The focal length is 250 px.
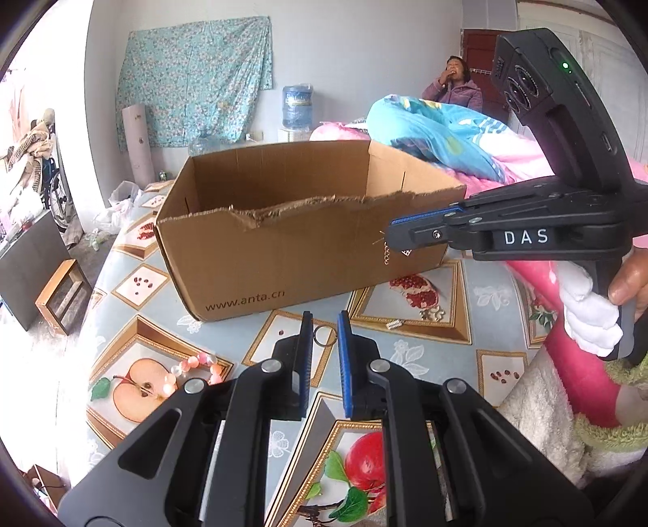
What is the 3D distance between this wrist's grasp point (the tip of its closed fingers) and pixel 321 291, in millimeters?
118

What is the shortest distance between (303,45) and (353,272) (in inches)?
86.61

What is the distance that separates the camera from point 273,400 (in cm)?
6.7

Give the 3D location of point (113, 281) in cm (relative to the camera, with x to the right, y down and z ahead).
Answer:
(-28.6, 3.1, 24.2)

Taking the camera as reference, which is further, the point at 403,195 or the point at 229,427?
the point at 403,195

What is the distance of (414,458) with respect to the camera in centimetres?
4.1

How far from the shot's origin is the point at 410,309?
24.5cm

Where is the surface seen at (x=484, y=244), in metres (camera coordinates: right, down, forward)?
(0.071, -0.006, 0.095)

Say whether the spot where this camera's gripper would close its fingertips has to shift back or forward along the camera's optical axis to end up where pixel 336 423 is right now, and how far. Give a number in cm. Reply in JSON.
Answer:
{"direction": "forward", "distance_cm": 2.2}

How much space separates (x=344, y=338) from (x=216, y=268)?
0.134 m

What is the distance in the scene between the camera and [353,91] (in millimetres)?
1893

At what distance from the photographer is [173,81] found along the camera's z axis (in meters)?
1.330

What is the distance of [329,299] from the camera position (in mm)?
255

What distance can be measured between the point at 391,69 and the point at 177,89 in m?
1.944

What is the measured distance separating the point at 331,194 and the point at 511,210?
1.186ft

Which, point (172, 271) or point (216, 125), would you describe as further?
point (216, 125)

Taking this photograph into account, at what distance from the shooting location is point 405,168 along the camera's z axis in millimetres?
334

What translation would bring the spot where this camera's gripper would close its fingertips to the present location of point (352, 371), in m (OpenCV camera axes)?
(0.009, 0.003, -0.054)

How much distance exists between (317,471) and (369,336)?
0.129m

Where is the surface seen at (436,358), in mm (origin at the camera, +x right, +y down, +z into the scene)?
(101, 91, 197)

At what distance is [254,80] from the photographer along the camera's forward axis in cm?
162.2

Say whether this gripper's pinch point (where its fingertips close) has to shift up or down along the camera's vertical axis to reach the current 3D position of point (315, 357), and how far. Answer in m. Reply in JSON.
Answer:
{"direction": "down", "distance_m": 0.049}

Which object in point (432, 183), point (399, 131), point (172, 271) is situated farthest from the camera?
point (399, 131)

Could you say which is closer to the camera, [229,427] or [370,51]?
[229,427]

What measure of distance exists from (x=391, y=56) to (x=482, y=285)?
249.3 centimetres

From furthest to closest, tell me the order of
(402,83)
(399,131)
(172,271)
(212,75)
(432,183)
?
(402,83) > (212,75) > (399,131) > (432,183) > (172,271)

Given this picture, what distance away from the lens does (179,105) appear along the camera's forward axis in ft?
4.845
